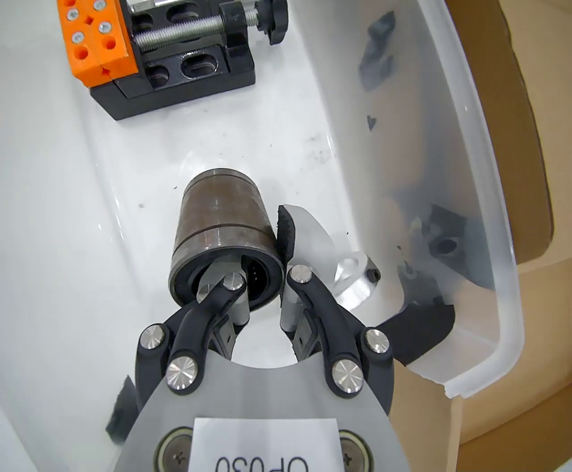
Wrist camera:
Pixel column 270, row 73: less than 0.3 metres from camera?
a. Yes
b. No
a
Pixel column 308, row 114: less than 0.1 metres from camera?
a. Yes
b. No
b
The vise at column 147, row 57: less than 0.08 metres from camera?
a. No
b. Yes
a
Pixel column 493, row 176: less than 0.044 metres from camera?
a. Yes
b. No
b
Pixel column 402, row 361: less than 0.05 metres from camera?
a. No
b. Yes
a
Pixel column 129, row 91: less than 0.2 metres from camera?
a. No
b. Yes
b
